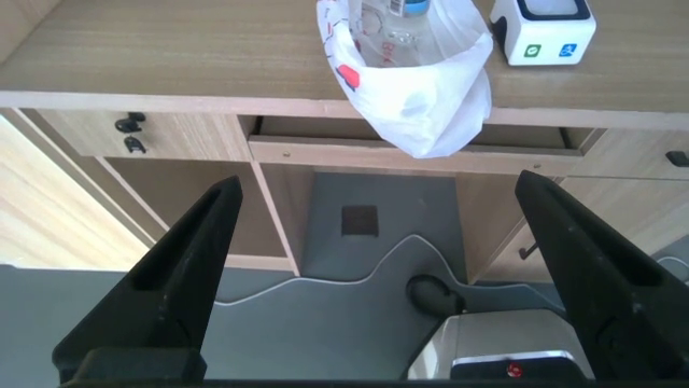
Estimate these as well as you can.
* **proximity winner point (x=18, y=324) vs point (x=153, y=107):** Point (x=153, y=107).
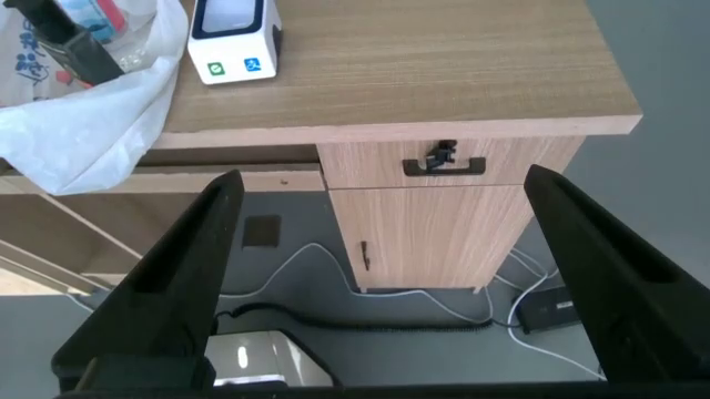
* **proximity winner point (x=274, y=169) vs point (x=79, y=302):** Point (x=274, y=169).
